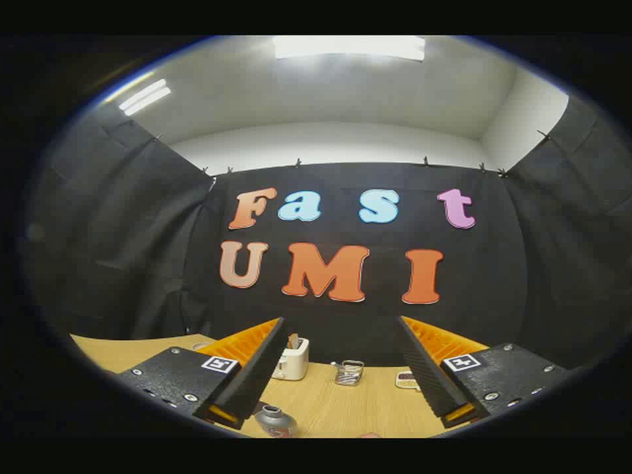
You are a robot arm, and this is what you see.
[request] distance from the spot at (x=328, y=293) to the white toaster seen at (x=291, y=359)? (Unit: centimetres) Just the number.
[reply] 38.3
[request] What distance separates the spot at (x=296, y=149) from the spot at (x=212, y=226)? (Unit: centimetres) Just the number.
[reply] 93.5
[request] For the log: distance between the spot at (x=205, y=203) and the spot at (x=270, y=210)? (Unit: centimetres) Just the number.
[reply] 48.5
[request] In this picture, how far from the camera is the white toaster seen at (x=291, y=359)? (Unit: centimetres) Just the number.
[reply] 59.9
